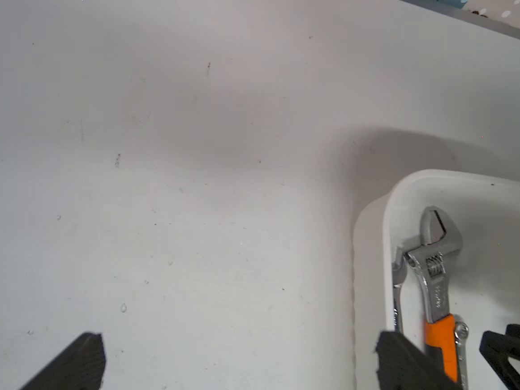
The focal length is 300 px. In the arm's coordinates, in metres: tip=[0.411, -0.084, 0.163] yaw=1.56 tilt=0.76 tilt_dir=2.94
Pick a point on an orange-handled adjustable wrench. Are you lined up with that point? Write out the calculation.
Orange-handled adjustable wrench: pixel (433, 277)
Going straight down, the gripper lands at: (207, 295)
Gap right in the image ≈ 0.202 m
Gap up in the image ≈ 0.012 m
Image right, in the arm's axes = (cos(yaw), sin(yaw)) = (cos(1.56), sin(1.56)) = (0.011, 1.000)
Image up, in the arm's axes = (-sin(yaw), cos(yaw)) = (-1.000, 0.011)
Move = gap right × image right + gap up × image up = 0.202 × (0.011, 1.000) + 0.012 × (-1.000, 0.011) = (-0.010, 0.202) m
Goal = tip + move = (0.411, -0.084) + (-0.010, 0.202) = (0.401, 0.118) m
Length of the move = √((-0.010)² + 0.202²) = 0.202 m
Lined up (within 0.02 m)? 0.202 ≥ 0.02, so no
